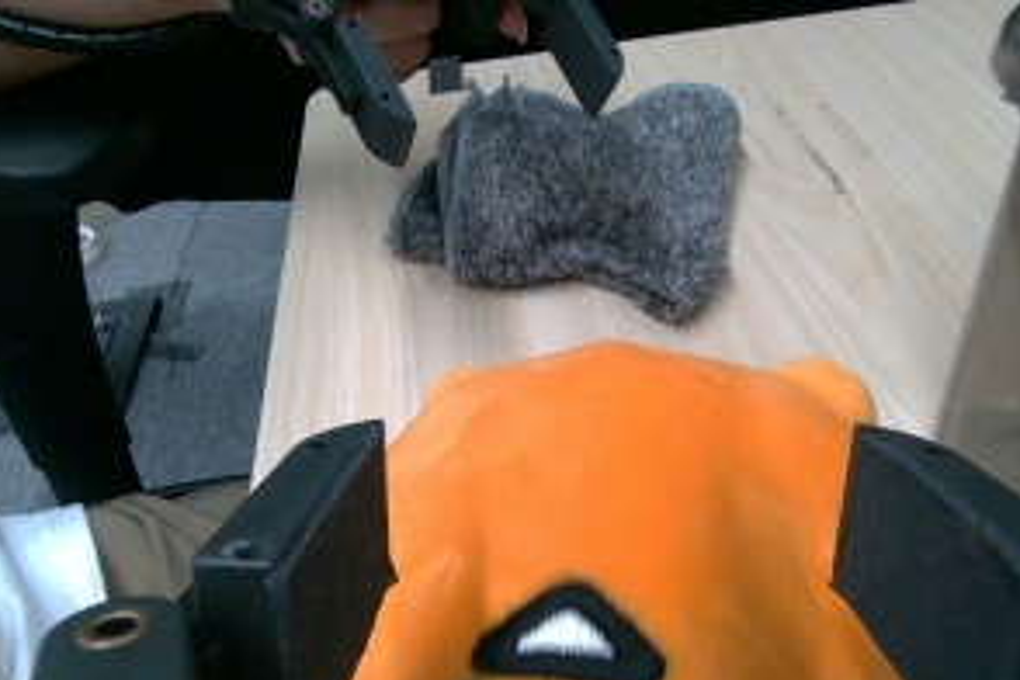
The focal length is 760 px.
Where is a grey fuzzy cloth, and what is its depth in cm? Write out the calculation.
Position in the image: (560, 196)
Endpoints: (438, 156), (728, 211)
Size in pixels = sqrt((728 - 438)^2 + (211 - 156)^2) = 295 px
True size ≈ 12.6 cm
Depth = focal length * true size / size in pixels = 760 * 12.6 / 295 = 32.5 cm
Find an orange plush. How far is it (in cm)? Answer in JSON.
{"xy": [626, 678], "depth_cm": 10.0}
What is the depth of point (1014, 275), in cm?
18.2
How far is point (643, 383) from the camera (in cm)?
14.0
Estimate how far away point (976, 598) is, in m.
0.072
